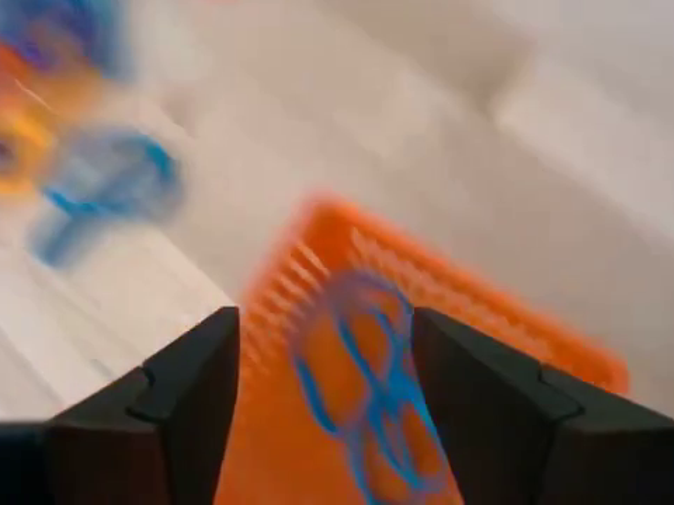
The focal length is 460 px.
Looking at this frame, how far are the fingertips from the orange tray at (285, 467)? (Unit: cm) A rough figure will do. 12 cm
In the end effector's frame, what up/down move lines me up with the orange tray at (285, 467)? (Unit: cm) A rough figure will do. down: 11 cm
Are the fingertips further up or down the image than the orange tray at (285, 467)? up
